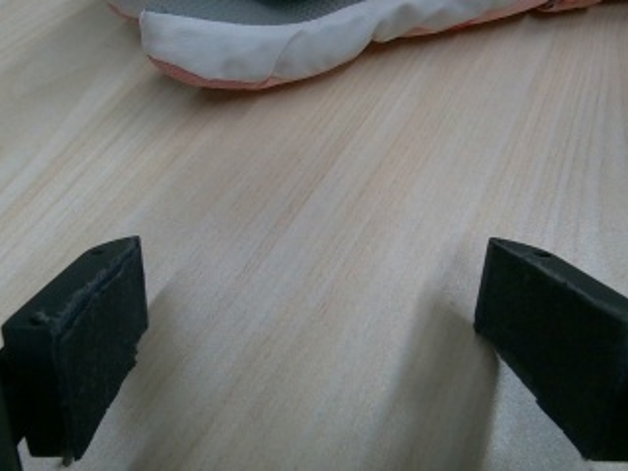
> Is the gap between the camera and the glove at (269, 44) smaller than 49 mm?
No
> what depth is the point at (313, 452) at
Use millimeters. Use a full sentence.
Seen from the camera, the point at (313, 452) lies at a depth of 92 mm.
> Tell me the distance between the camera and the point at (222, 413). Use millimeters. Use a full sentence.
From the lens, the point at (222, 413) is about 93 mm away.
